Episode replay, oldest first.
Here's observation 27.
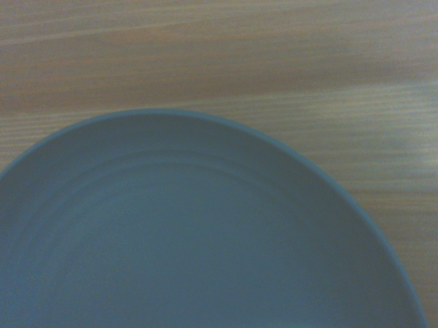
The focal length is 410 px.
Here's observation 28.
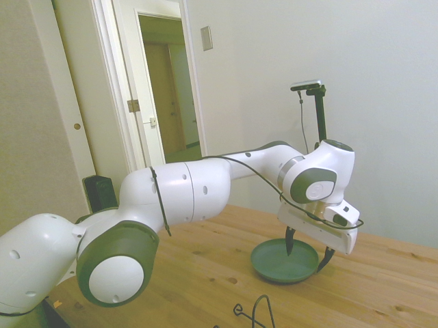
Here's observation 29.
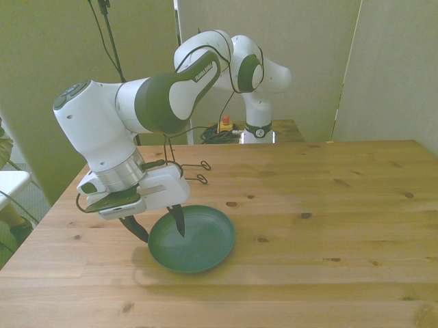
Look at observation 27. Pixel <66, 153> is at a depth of 0.175 meters.
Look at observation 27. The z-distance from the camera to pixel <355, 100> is 0.158 meters.
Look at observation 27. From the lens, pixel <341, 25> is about 0.159 meters away.
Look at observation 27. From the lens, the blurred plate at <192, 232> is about 0.172 meters away.
